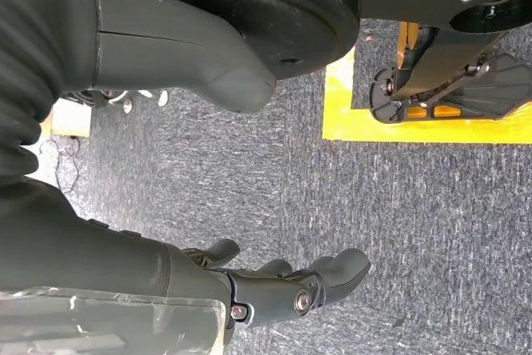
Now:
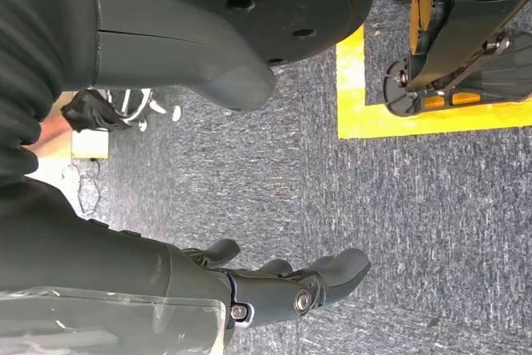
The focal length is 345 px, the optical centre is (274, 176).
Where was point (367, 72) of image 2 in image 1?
[355, 76]
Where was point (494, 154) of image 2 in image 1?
[468, 168]
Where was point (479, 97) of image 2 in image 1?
[459, 111]
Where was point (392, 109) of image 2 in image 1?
[376, 115]
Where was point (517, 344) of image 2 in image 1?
[472, 347]
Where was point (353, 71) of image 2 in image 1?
[342, 74]
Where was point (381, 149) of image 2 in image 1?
[362, 153]
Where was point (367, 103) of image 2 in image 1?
[352, 107]
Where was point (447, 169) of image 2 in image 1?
[424, 178]
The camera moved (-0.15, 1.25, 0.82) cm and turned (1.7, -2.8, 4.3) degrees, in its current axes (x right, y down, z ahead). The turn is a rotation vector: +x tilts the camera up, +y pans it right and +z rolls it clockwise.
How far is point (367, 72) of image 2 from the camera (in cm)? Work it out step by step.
In image 1: (355, 76)
Lens distortion: small
Without the rotation = (355, 76) rotated by (-1.7, 2.8, -4.3) degrees = (365, 79)
Disparity in y = 79 - 72 = 7 px, too small to triangulate
Depth by eye ~ 66.9 cm
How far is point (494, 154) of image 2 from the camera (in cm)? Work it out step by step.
In image 1: (468, 168)
Lens distortion: small
Without the rotation = (468, 168) rotated by (-1.7, 2.8, -4.3) degrees = (490, 163)
Disparity in y = 163 - 154 = 9 px, too small to triangulate
Depth by eye ~ 53.5 cm
